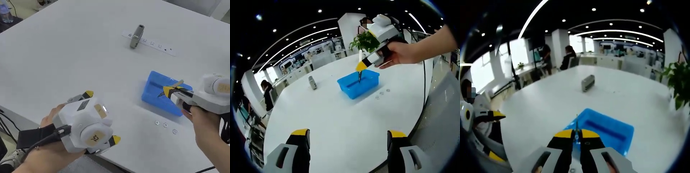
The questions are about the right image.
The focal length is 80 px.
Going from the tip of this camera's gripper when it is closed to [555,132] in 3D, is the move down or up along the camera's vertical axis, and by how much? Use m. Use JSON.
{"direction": "down", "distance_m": 0.079}

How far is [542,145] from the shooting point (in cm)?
18.2

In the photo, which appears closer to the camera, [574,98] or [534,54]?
[574,98]

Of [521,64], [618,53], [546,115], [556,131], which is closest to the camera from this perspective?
[556,131]

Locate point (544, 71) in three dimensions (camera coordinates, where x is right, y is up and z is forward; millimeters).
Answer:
(-990, 644, 2201)

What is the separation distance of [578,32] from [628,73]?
483.3 cm

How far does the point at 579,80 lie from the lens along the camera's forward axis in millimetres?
599

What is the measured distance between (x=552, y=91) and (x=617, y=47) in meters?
5.619

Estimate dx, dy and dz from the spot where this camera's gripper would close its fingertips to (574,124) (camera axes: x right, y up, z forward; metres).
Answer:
(-0.009, -0.032, 0.082)

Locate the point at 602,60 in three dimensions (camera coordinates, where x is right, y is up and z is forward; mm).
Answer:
(934, 1087, 2383)

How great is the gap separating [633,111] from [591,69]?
71.1 cm

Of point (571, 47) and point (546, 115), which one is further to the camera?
point (571, 47)

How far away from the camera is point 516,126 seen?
238 mm

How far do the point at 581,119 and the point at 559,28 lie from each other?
432.3cm

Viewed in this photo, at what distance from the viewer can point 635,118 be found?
225 mm

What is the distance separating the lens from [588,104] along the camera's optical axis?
0.344 m

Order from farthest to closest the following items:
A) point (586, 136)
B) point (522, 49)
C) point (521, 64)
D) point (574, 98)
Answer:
point (522, 49) > point (521, 64) > point (574, 98) > point (586, 136)

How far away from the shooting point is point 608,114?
0.906 ft

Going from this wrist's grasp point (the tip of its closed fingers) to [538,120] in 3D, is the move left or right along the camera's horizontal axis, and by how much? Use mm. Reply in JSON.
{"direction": "left", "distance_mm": 161}

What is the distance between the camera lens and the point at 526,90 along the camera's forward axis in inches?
21.57

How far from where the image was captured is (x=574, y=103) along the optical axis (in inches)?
14.33

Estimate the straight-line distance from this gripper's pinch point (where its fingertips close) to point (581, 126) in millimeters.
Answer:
128

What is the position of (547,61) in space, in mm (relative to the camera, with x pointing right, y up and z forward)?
(-941, 1006, 2250)

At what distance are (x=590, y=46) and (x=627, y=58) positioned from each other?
5.382 metres

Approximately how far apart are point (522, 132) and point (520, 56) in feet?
14.524

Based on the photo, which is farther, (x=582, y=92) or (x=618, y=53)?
(x=618, y=53)

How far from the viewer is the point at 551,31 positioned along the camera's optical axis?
3.146m
